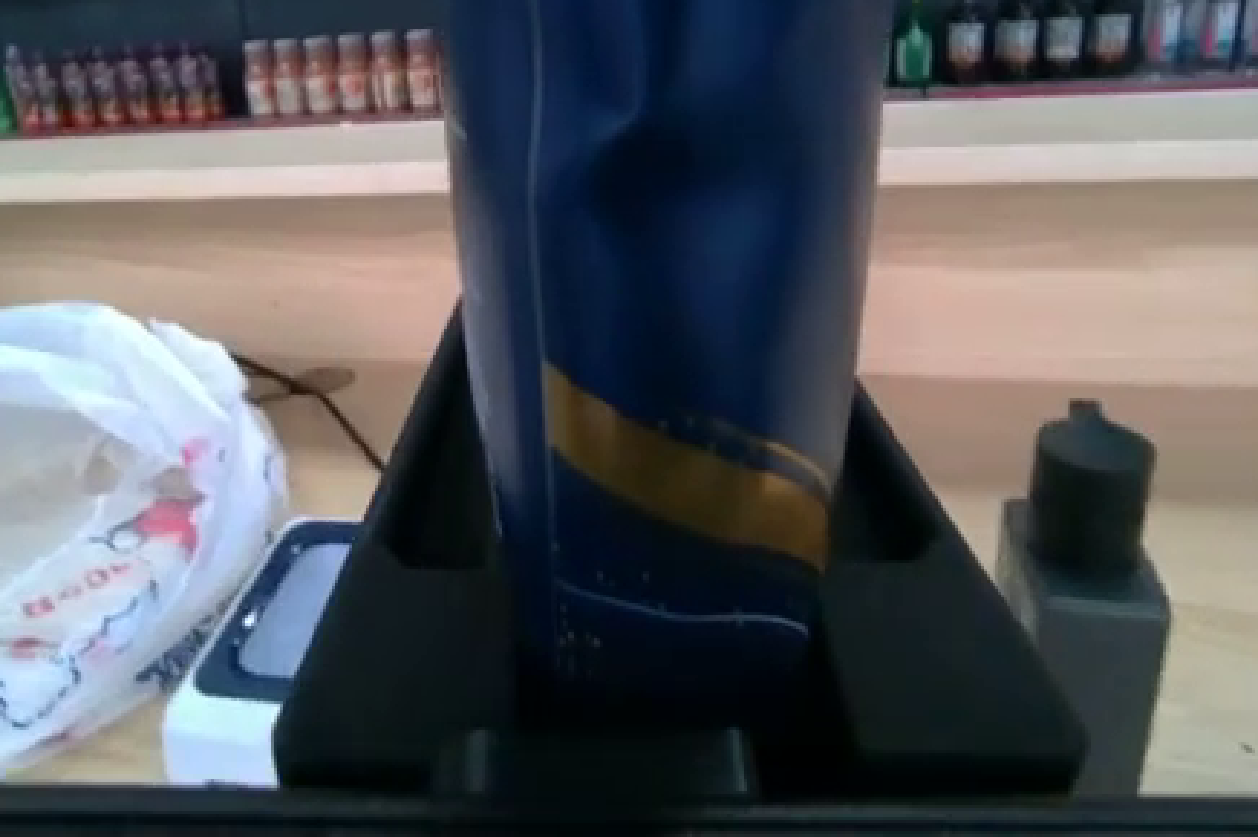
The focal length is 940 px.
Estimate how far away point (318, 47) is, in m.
2.05
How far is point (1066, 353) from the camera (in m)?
0.59
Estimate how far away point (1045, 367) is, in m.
0.60
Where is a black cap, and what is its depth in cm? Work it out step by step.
Location: (1094, 457)
Edge pixels: (1030, 478), (1147, 497)
Size in the image = sqrt((1147 - 1030)^2 + (497 - 478)^2) = 119 px
Physical size: about 3.3 cm
Distance = focal length * physical size / size in the image = 940 * 3.3 / 119 = 26.1 cm
